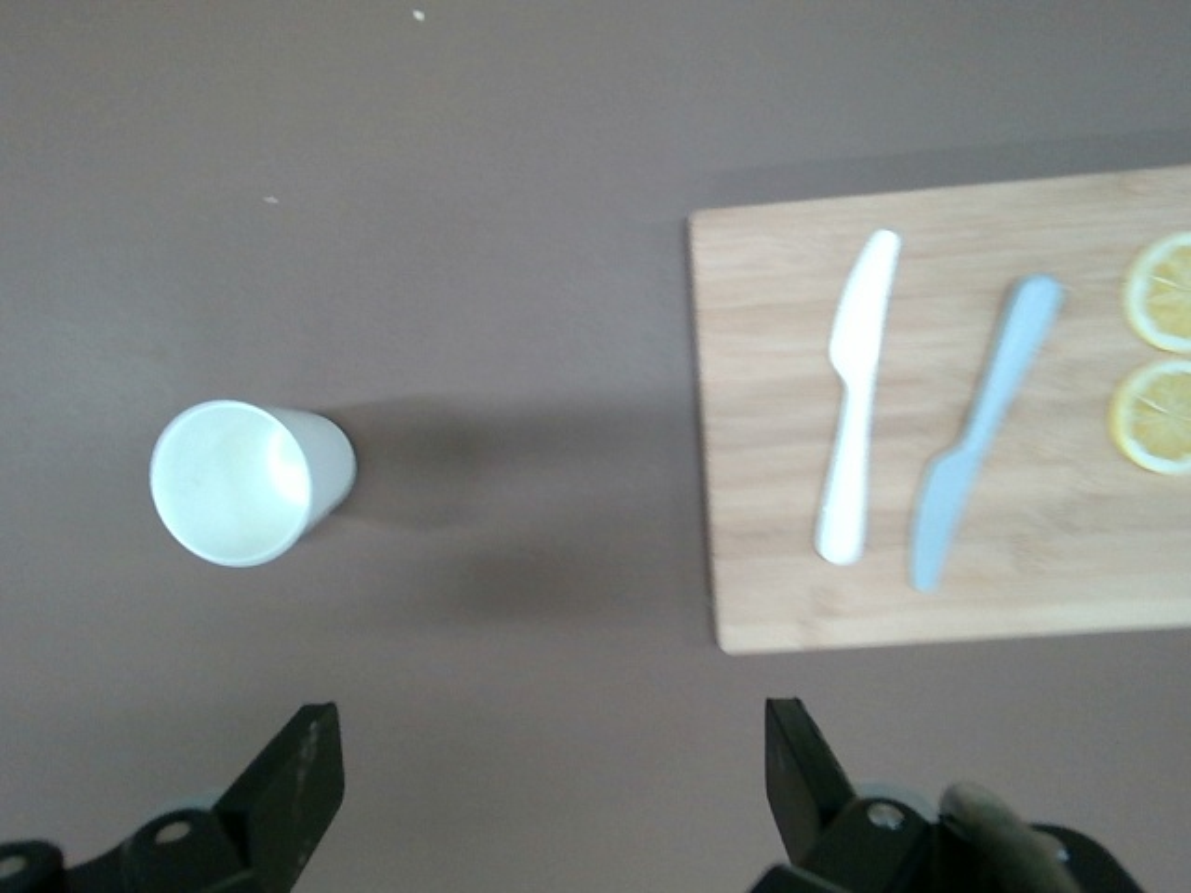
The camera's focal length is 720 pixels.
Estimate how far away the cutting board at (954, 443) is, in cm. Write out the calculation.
True span ≈ 23.9 cm
Edge pixels: (939, 189), (967, 638)
Apparent span = √((967 - 939)² + (638 - 189)²) = 450 px
Distance = focal length × true span / apparent span = 720 × 23.9 / 450 = 38.2 cm
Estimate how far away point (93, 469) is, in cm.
41.6
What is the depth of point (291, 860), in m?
0.12
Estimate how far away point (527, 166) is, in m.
0.39
